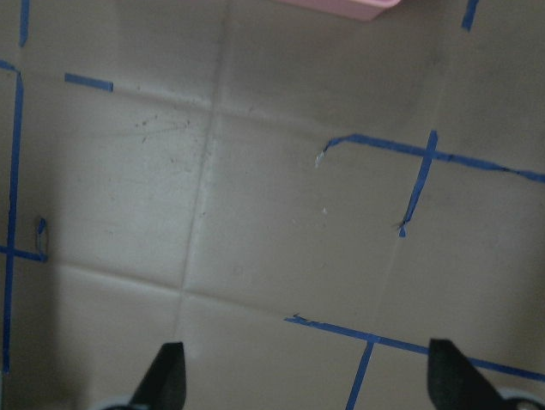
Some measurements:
Operator: Tell me the distance from the camera to the surface at [26, 154].
Robot: I'd say 50.0 cm.
Operator: Guess how far the surface at [190, 23] is from the lens.
Robot: Somewhere near 44.5 cm.
Operator: Need depth of the surface at [239, 398] from the camera.
Robot: Roughly 54.5 cm from the viewpoint.
Operator: whether the surface at [18, 388] is farther from the viewer than the surface at [154, 123]
True or false?
Robot: True.
